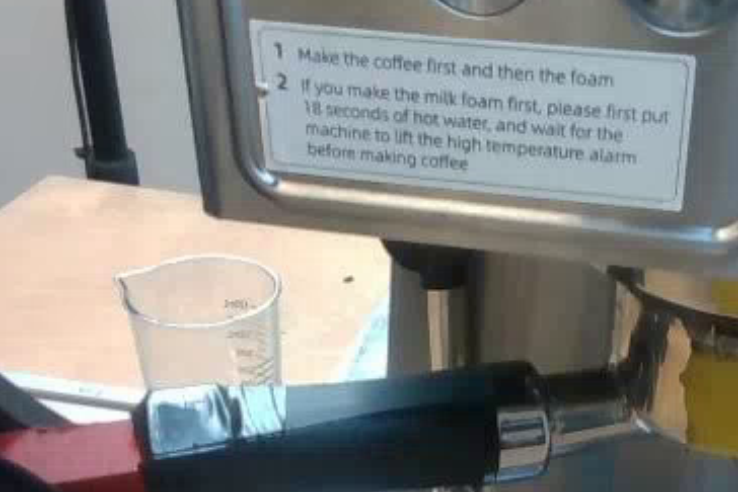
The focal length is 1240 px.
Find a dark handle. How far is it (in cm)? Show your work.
Position in the image: (222, 474)
Edge pixels: (144, 469), (498, 441)
Span in pixels = sqrt((498 - 144)^2 + (469 - 441)^2) = 355 px
Actual span ≈ 7.1 cm
Depth = focal length * actual span / span in pixels = 1240 * 7.1 / 355 = 24.8 cm
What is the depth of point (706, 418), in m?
0.250
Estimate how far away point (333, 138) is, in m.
0.201
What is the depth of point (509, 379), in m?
0.264
